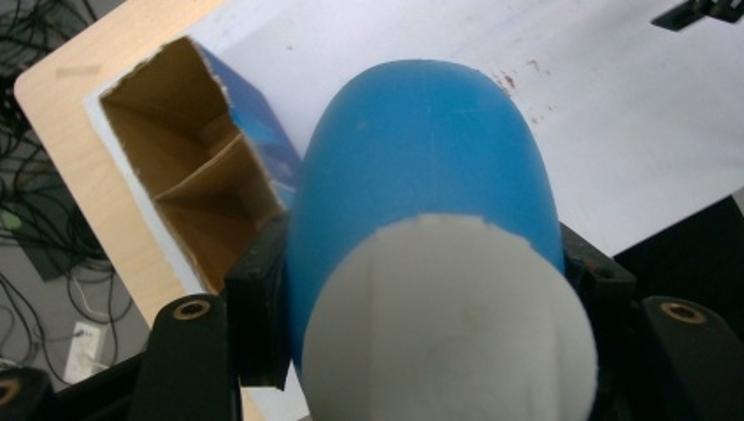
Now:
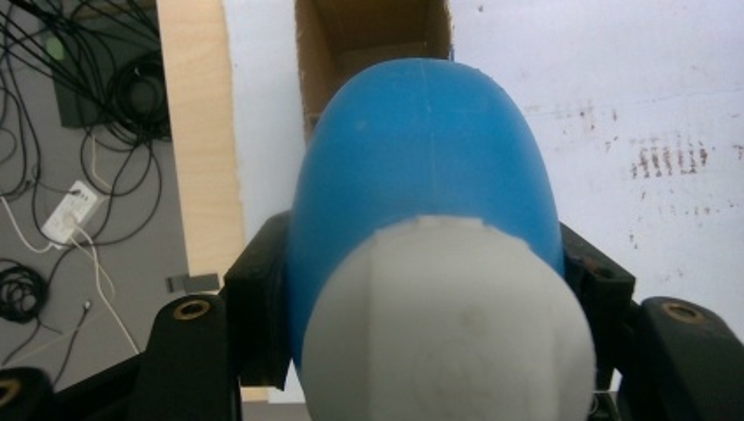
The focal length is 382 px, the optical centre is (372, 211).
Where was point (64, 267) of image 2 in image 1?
hidden
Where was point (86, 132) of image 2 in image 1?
[67, 277]
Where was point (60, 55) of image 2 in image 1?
[17, 223]
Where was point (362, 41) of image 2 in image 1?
[207, 115]
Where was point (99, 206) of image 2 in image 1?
[104, 336]
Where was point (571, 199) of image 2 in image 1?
hidden
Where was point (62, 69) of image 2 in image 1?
[23, 236]
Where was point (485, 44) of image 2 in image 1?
[304, 73]
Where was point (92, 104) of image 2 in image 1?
[61, 252]
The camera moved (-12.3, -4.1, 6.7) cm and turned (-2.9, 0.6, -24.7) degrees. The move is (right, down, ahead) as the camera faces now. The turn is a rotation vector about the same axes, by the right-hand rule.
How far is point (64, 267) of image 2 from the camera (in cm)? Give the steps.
In image 1: hidden, so can't triangulate
Depth by eye: about 121.0 cm
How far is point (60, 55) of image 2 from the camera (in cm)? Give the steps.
In image 1: (17, 223)
Lens distortion: small
With the camera's turn undone = (17, 223) rotated by (2.9, -0.6, 24.7) degrees = (38, 51)
Disparity in x = 38 - 60 = -22 px
Pixels from centre = 38 - 372 = -334 px
Depth = (focal length * move right - pixels from centre * move ahead) / disparity = (382 * (-12.3) - (-334) * 6.7) / (-22) = (-4698.6 - (-2237.8)) / (-22) = -2460.8 / (-22) = 111.9 cm
